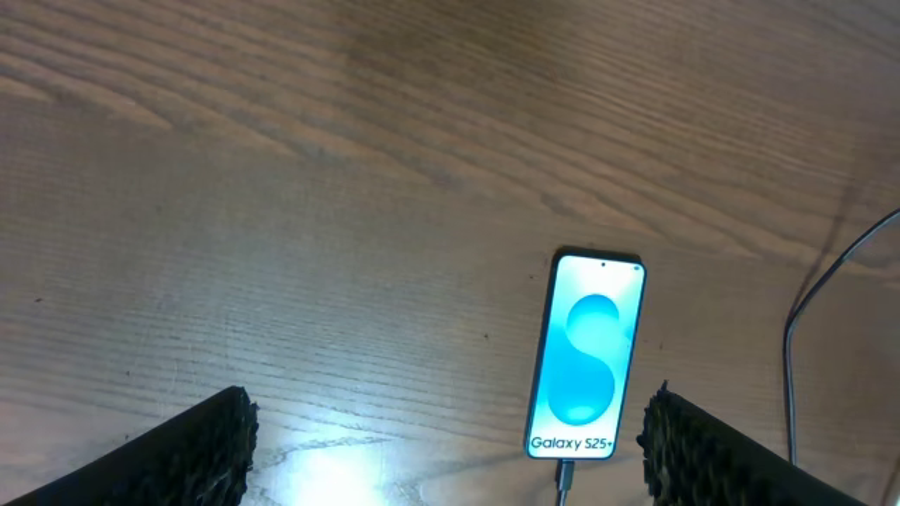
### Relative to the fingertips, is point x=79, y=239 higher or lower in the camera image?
higher

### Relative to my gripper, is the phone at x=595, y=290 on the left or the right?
right

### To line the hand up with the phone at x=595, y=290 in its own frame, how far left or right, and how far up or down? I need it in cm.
right: 10; down: 10

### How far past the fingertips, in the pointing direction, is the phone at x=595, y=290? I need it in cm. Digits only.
22

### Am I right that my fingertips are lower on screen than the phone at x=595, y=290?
yes

